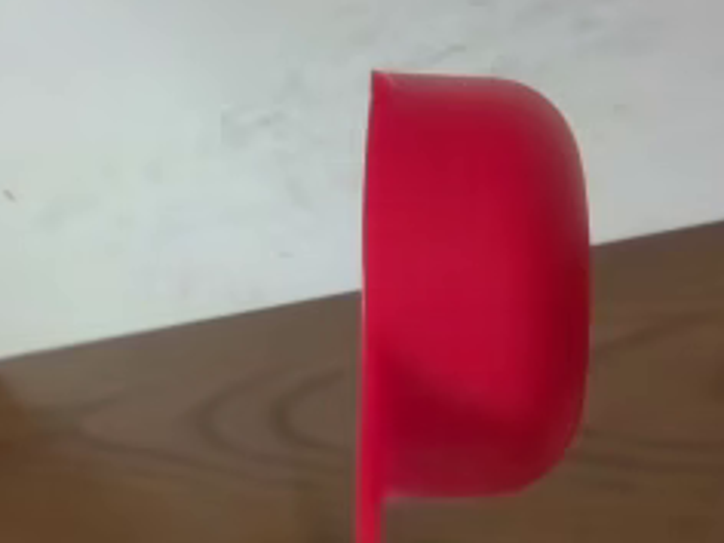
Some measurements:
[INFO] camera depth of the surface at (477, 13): 48.3 centimeters
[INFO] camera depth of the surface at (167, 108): 64.1 centimeters
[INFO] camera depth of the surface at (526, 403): 9.7 centimeters
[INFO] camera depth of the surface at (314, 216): 65.4 centimeters
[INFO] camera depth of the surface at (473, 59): 50.3 centimeters
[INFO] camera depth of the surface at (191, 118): 63.5 centimeters
